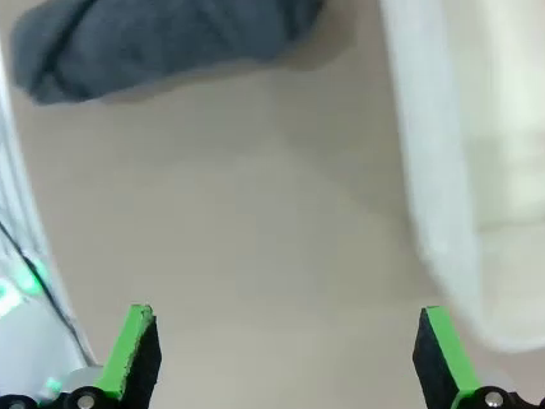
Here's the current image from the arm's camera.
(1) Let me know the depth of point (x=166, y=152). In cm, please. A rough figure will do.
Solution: 34 centimetres
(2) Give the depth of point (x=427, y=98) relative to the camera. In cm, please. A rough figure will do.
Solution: 22 centimetres
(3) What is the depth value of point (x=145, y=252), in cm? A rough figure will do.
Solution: 37 centimetres
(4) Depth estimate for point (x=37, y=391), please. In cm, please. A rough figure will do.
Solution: 52 centimetres
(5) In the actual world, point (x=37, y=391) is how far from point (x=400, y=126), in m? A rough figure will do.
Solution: 0.55 metres
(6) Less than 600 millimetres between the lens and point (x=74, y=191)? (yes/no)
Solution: yes
